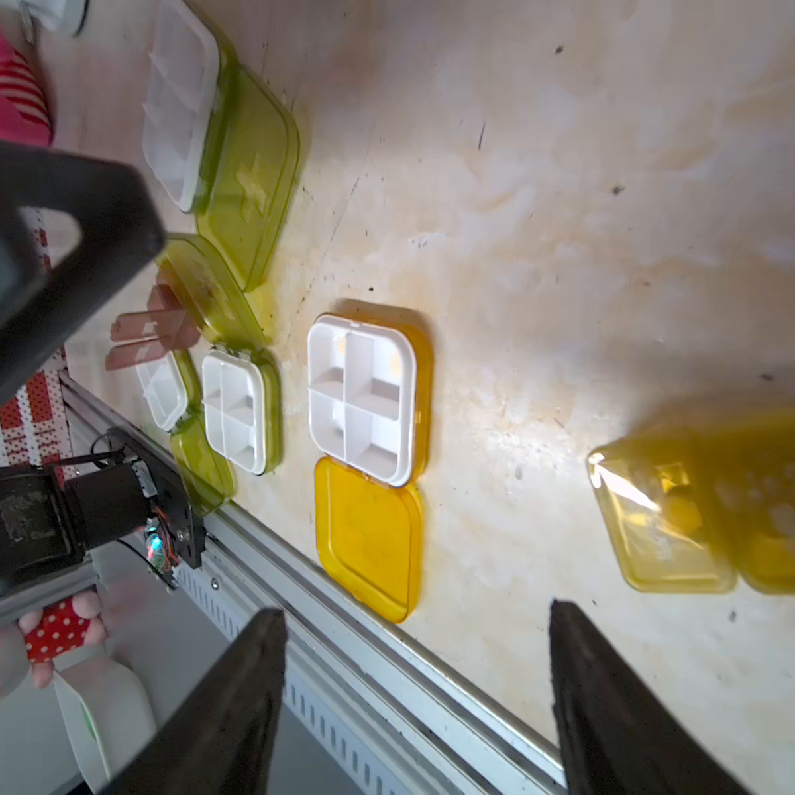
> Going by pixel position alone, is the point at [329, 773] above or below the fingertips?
Below.
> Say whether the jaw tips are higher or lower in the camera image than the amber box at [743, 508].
Lower.
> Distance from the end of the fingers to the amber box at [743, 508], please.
~8.3 centimeters.
